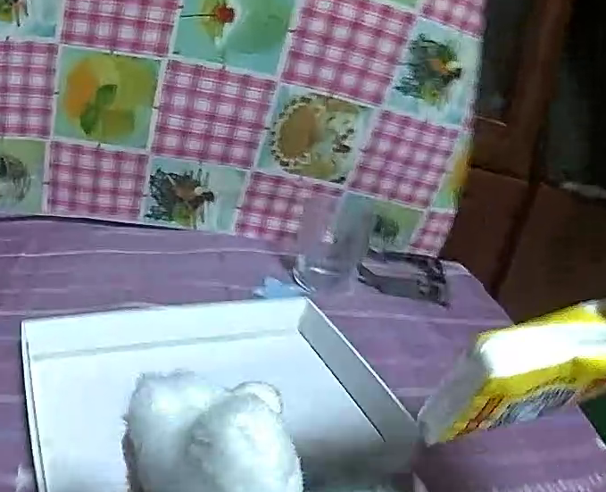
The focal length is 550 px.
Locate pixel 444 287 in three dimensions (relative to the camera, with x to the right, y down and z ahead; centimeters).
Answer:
(17.9, 4.7, 67.9)

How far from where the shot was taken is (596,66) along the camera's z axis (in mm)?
703

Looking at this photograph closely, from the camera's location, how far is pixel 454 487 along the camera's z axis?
0.387 meters

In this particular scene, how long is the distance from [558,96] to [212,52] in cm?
49.2

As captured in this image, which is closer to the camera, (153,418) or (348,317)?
(153,418)

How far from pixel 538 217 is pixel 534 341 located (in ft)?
2.309

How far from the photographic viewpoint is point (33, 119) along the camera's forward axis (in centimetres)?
58.9

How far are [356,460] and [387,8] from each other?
465 millimetres

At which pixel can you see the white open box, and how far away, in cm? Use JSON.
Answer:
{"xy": [78, 396], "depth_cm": 39.1}

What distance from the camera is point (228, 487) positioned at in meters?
0.089

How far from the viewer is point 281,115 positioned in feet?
2.079

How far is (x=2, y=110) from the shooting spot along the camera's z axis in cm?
57.2

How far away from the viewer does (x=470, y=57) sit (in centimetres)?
62.8

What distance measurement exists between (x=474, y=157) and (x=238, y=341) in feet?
1.496

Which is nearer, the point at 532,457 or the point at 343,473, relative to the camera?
the point at 343,473

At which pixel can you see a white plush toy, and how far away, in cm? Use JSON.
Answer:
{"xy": [211, 459], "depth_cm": 9.1}

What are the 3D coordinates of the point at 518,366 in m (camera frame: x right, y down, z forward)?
(0.066, 0.033, 0.154)

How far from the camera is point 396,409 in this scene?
1.332 feet

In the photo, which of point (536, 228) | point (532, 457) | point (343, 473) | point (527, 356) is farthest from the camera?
point (536, 228)

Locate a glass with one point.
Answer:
(336, 249)
